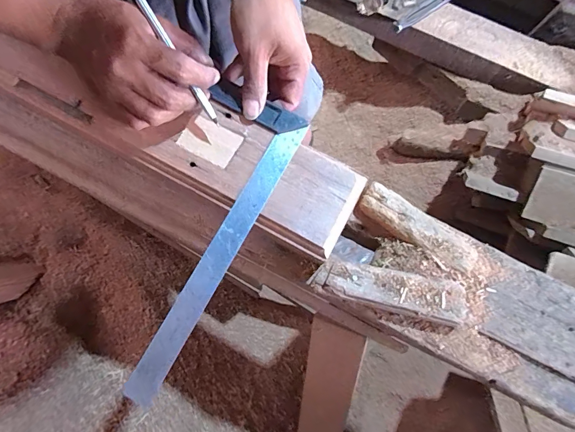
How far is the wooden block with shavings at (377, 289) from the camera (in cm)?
36.8
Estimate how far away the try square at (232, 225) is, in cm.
34.4
